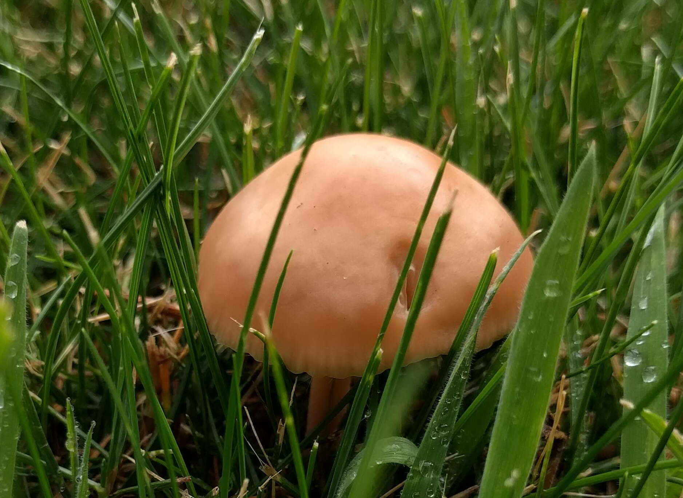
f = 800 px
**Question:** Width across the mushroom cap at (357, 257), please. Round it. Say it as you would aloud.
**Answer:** Four centimetres

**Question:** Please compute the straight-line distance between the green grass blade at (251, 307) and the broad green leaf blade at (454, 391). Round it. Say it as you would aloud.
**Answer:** Two centimetres

